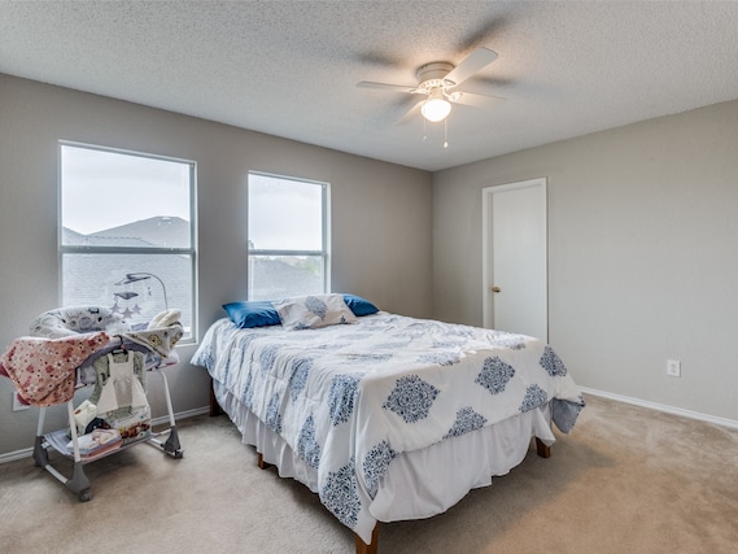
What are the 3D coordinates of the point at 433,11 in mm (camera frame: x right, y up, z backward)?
(311, 1283, -1888)

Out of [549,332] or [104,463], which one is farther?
[549,332]

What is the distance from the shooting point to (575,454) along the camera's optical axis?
2.52 meters

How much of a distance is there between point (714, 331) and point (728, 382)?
0.39 metres

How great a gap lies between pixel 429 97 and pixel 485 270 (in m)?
2.58

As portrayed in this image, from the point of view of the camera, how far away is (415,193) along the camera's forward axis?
4.97 metres

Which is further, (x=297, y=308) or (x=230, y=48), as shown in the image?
(x=297, y=308)

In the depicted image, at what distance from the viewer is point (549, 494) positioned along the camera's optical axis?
6.82ft

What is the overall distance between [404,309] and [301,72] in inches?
119

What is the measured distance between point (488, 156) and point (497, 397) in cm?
318

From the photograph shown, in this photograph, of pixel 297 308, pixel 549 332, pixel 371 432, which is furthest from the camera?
pixel 549 332

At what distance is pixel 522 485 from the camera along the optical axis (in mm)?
2159

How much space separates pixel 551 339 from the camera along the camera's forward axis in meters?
4.04

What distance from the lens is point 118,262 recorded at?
288 cm

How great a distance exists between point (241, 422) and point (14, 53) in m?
2.61

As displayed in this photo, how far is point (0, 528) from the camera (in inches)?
69.8

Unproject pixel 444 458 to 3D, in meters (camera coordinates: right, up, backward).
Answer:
(0.35, -0.84, -1.81)

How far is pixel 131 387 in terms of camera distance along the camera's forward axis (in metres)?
2.24

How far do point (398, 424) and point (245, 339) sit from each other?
1418 mm

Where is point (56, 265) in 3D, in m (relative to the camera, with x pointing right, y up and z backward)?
(-2.13, 0.08, -2.60)

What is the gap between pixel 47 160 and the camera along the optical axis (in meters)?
2.56

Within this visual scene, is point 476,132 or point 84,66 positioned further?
point 476,132

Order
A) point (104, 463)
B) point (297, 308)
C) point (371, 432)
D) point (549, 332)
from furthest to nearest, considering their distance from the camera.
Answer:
1. point (549, 332)
2. point (297, 308)
3. point (104, 463)
4. point (371, 432)
